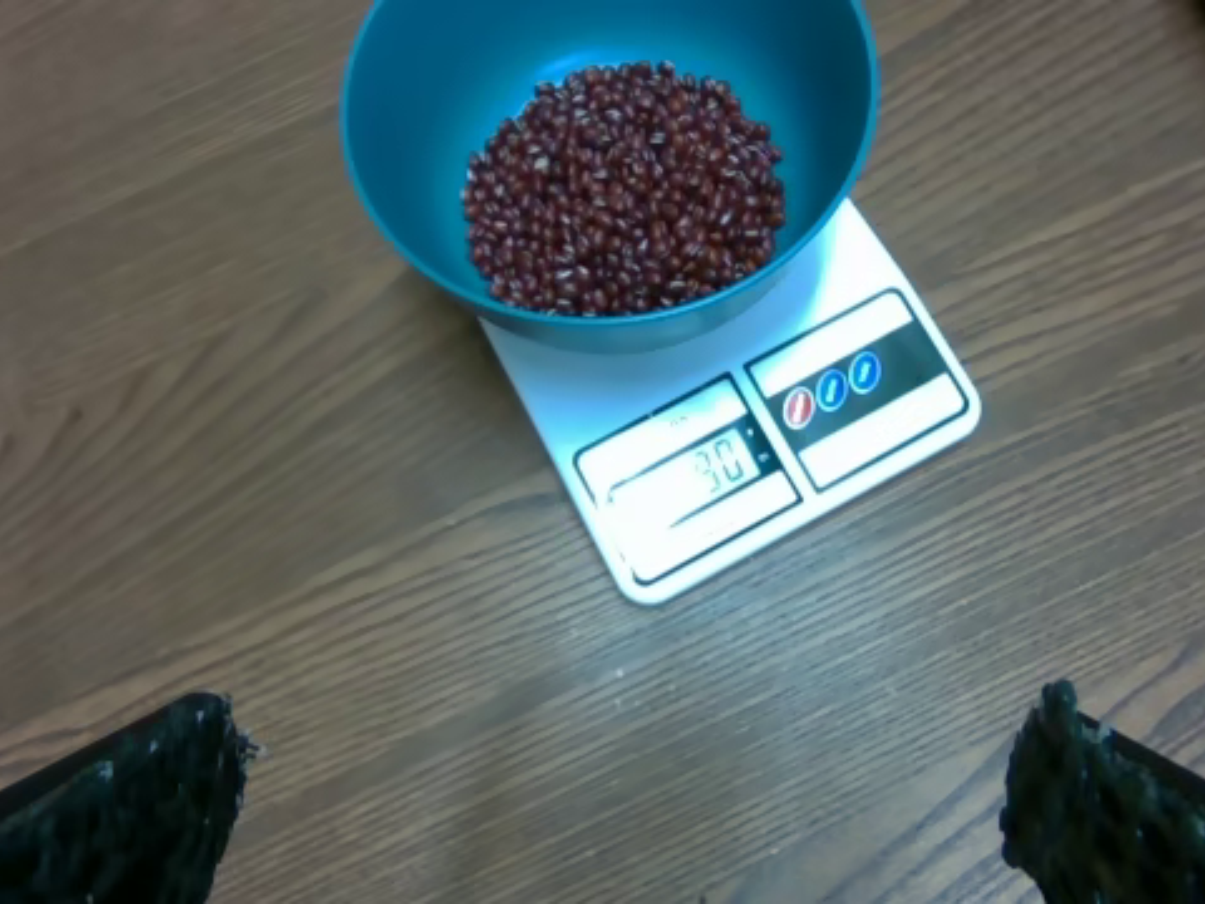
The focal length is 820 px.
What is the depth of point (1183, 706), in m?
0.283
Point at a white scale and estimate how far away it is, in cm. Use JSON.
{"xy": [749, 440], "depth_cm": 30.2}
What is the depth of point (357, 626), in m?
0.311
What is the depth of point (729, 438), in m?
0.303
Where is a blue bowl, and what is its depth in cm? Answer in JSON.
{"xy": [613, 151], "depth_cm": 30.5}
